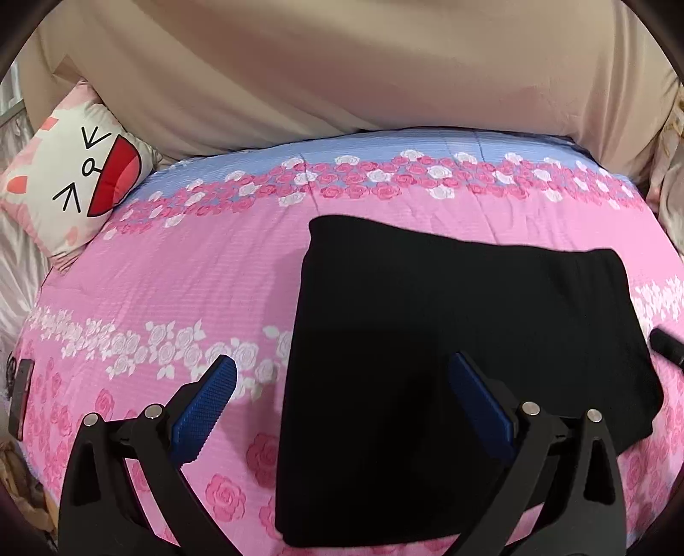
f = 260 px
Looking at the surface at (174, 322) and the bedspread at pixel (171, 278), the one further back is the bedspread at pixel (171, 278).
